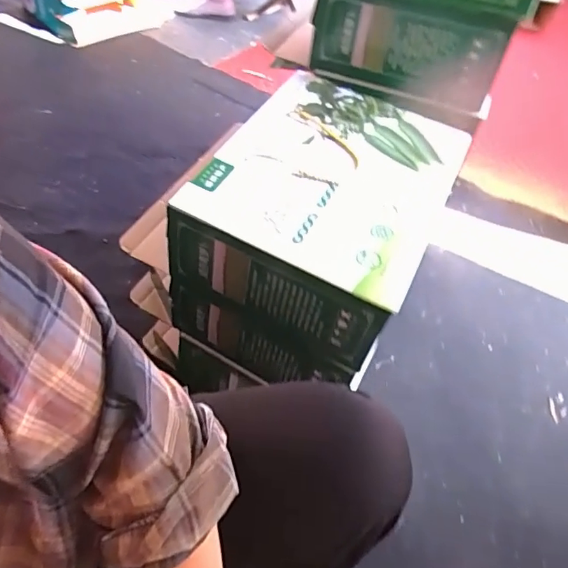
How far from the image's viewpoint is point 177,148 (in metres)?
1.245

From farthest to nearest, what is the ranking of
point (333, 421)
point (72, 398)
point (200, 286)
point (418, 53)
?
point (418, 53), point (200, 286), point (333, 421), point (72, 398)

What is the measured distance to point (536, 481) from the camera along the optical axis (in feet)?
2.919

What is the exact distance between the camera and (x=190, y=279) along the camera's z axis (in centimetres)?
64.5

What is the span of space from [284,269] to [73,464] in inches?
11.27

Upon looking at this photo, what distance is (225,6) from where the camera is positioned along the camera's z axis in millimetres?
1691

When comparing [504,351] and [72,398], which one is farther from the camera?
[504,351]

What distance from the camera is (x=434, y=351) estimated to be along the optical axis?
0.989m

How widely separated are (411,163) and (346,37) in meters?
0.246

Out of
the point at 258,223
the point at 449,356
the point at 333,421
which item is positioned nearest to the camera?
the point at 333,421

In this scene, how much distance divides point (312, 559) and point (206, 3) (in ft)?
5.869

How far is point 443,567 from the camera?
77.8cm

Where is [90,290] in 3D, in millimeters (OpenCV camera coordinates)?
(-124, 3, 309)

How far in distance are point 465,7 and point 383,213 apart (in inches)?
12.50

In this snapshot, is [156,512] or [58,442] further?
[156,512]

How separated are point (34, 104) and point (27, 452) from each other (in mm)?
1292

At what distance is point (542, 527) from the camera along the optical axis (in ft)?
2.763

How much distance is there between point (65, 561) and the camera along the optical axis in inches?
14.70

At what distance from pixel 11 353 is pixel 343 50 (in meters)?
0.695

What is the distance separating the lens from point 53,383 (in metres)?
0.269

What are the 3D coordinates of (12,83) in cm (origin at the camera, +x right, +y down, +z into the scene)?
(-79.4, -58.4, 132.3)

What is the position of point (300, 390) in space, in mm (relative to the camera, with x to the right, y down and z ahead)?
(12, 88, 442)

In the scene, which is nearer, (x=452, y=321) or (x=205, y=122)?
(x=452, y=321)
